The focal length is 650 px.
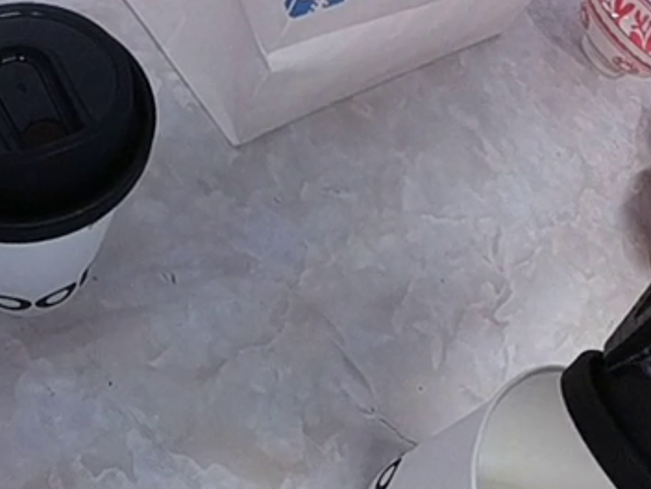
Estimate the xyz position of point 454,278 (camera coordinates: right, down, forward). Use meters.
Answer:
(0.073, 0.020, 0.368)

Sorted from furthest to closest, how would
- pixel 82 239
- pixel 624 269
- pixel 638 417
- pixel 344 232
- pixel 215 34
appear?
pixel 624 269, pixel 344 232, pixel 215 34, pixel 82 239, pixel 638 417

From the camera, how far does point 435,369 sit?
1.100ft

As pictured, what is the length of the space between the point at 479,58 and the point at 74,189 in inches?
14.76

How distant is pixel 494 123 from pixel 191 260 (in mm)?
247

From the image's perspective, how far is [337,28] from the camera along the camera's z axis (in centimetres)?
30.8

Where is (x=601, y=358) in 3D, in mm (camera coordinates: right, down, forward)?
(80, 33, 176)

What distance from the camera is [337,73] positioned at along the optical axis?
352mm

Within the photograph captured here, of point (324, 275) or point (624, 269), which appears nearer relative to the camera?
point (324, 275)

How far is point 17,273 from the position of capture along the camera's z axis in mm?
208

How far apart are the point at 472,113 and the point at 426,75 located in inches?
1.65

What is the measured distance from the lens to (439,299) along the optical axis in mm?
357

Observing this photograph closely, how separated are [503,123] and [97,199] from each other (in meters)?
0.337

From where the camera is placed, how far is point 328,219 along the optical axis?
1.156 ft

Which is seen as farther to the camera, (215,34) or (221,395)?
(215,34)

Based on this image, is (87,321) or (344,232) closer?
(87,321)

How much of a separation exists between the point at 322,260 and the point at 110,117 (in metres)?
0.173

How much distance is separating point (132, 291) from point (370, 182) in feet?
0.505

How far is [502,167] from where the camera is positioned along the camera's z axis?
429 mm

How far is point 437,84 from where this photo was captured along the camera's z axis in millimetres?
442

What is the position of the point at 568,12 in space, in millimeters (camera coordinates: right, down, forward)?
(235, -223, 575)

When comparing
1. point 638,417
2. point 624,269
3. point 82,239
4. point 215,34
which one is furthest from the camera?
point 624,269

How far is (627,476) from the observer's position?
0.467 ft
